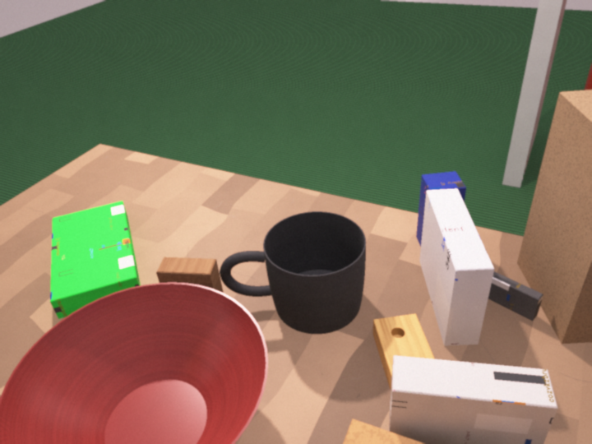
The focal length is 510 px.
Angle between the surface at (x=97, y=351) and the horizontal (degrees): 48 deg
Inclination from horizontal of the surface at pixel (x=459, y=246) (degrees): 0 deg
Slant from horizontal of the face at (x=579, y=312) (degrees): 90 deg
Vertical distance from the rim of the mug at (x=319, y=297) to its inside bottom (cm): 6.8 centimetres
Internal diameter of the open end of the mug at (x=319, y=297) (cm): 8.5 centimetres
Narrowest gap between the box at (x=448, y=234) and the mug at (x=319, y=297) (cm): 6.0 centimetres
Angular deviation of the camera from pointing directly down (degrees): 54 deg
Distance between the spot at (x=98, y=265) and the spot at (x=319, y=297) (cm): 23.2 centimetres
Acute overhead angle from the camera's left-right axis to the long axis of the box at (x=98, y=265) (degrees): 69 deg
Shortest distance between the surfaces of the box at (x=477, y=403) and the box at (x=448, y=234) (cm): 6.9 centimetres
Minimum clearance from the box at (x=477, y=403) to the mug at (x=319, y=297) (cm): 8.6 centimetres
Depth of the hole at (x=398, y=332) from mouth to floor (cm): 0.9 centimetres
